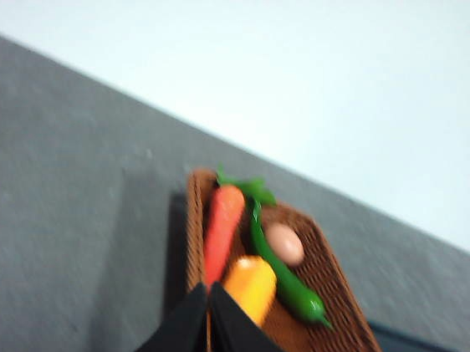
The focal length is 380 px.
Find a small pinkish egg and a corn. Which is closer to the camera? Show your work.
Small pinkish egg: at (285, 243), depth ≈ 46.6 cm
Corn: at (249, 288), depth ≈ 34.0 cm
Depths: 34.0 < 46.6
Closer to the camera: corn
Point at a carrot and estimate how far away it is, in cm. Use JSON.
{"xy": [222, 232], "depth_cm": 40.6}
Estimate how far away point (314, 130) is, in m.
0.812
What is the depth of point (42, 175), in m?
0.420
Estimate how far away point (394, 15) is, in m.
0.698
